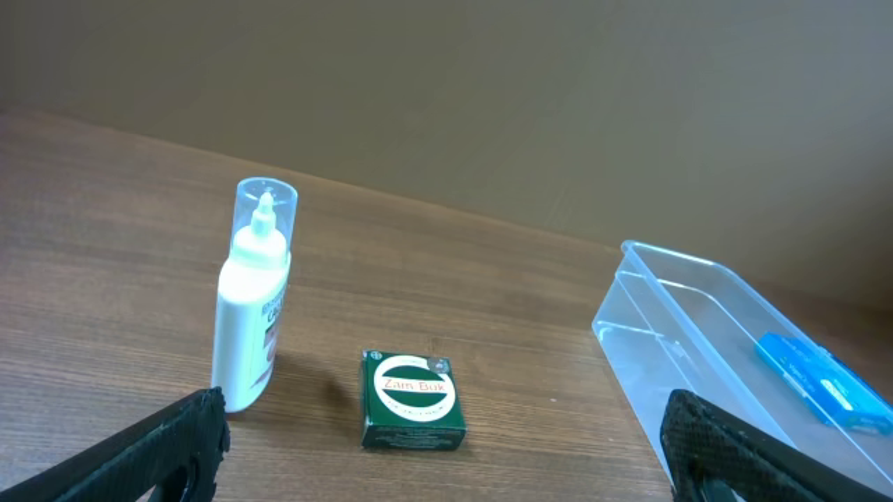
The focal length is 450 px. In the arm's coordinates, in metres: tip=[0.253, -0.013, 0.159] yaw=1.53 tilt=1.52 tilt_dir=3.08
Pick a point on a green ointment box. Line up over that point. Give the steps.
Green ointment box: at (413, 420)
Going straight down, the gripper lands: below the image
Error right in the image ~ 0.024 m
Error up in the image ~ 0.126 m
Image right, in the arm's axes = (cos(yaw), sin(yaw)) = (cos(1.53), sin(1.53)) = (0.041, 0.999)
Image up, in the arm's axes = (-sin(yaw), cos(yaw)) = (-0.999, 0.041)
Move = error right * image right + error up * image up = 0.024 * (0.041, 0.999) + 0.126 * (-0.999, 0.041) = (-0.125, 0.029) m
Goal = tip + move = (0.253, -0.013) + (-0.125, 0.029) = (0.128, 0.016) m
Distance to move = sqrt((-0.125)**2 + 0.029**2) = 0.128 m
Lined up before moving (within 0.02 m)? 0.128 >= 0.02, so no
